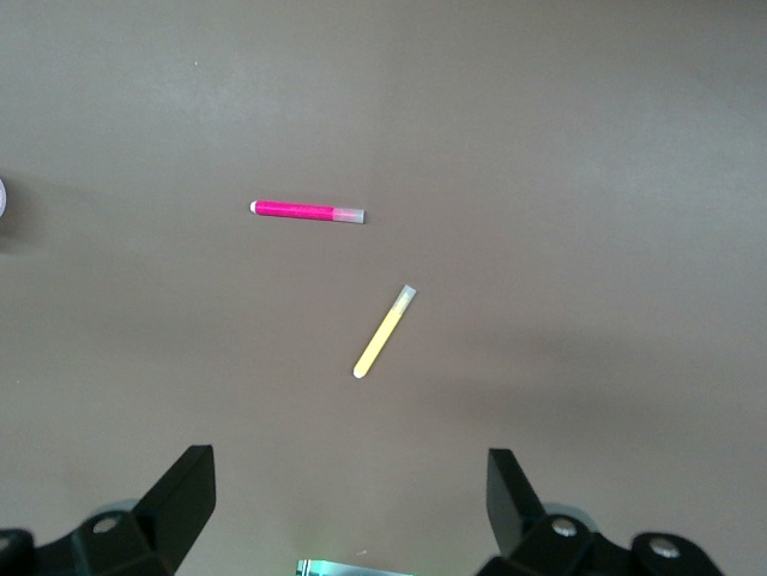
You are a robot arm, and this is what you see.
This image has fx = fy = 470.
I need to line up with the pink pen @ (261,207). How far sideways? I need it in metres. Left: 0.133 m
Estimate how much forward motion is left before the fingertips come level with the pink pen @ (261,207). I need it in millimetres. 403 mm
